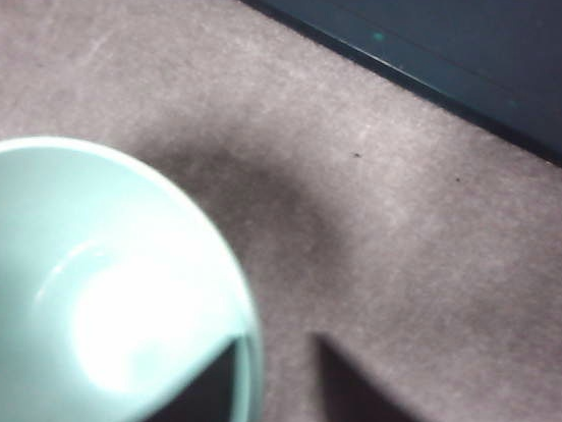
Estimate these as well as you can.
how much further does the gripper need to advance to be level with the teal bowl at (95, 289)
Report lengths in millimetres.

Approximately 39 millimeters

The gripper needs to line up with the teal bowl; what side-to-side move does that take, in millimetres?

64 millimeters to the left

